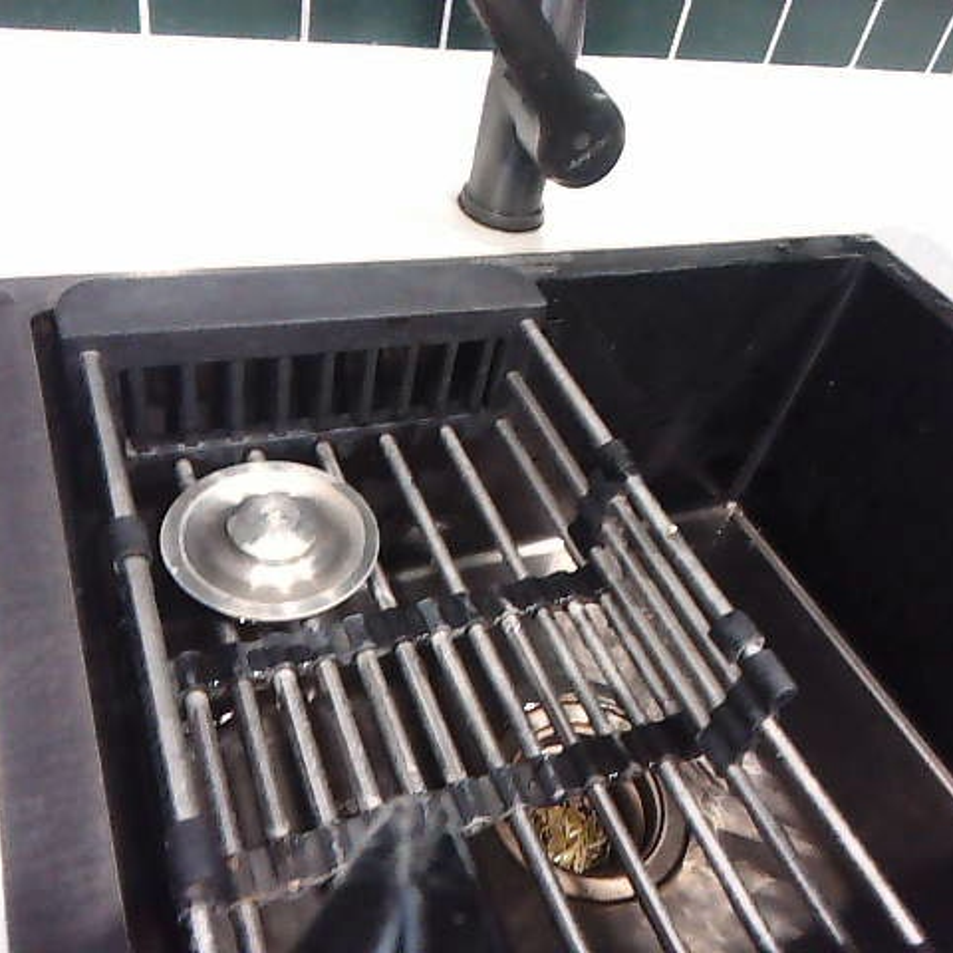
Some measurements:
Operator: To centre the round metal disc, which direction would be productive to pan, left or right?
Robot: Left
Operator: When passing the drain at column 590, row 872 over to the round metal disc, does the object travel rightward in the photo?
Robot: No
